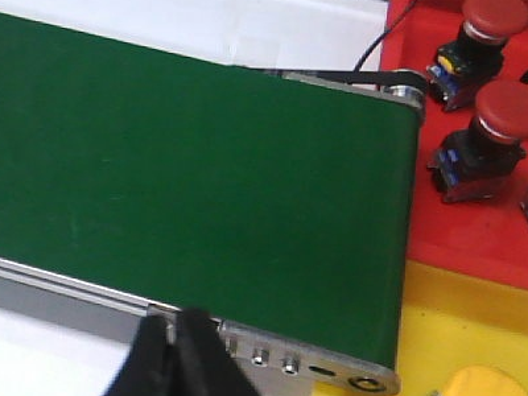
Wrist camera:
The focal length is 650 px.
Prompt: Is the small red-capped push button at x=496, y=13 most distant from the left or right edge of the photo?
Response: left

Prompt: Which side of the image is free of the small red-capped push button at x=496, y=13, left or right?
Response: left

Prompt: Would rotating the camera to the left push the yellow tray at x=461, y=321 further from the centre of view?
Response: yes

